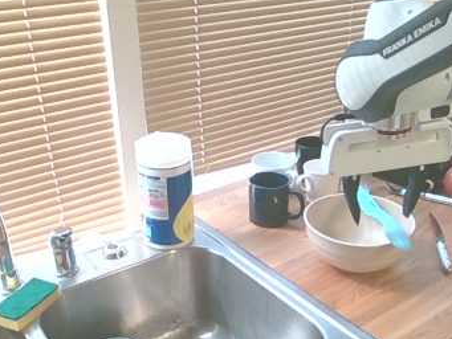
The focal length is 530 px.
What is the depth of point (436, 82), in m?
0.611
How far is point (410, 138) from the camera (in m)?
0.780
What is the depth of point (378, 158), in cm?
78.7
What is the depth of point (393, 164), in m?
0.794
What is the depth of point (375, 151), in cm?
78.2
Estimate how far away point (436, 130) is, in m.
0.778
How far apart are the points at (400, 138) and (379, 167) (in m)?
0.052
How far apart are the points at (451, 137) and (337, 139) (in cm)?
17.1
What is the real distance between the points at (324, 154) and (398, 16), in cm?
21.5
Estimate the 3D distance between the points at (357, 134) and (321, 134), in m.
0.050
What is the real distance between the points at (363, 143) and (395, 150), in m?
0.051
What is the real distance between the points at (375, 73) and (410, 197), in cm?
31.9
